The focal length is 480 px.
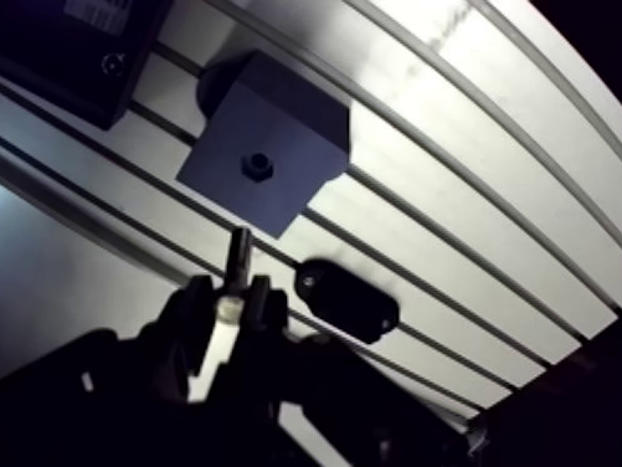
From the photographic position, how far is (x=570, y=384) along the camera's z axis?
1956 mm

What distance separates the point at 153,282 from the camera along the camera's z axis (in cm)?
41.2

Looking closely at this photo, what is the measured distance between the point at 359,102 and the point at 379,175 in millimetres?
57

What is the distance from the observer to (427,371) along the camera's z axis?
468 mm

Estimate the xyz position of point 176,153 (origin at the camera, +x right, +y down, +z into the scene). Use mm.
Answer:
(-101, -60, 345)

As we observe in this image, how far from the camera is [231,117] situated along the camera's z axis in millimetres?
251

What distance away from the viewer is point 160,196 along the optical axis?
36.9cm

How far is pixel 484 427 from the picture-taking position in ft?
1.744

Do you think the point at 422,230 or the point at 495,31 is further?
the point at 422,230

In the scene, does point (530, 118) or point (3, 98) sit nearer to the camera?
point (530, 118)

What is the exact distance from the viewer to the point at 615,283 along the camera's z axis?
1.244ft

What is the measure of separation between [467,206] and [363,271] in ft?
0.339

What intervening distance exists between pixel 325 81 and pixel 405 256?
15.7 cm

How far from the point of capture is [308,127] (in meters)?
0.251

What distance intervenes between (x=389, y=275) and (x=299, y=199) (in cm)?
15.0

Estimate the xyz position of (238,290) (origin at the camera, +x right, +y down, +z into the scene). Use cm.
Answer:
(-2.6, 2.1, 17.3)

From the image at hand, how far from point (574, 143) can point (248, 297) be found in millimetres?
277

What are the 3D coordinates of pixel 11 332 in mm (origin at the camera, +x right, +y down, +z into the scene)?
(-364, 117, 486)

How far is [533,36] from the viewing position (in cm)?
26.8

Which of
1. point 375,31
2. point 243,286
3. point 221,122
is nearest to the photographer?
point 243,286

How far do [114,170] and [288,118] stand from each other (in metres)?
0.182

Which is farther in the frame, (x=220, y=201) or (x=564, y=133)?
(x=564, y=133)

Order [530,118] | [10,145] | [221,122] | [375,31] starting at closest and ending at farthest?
[221,122] < [375,31] < [530,118] < [10,145]
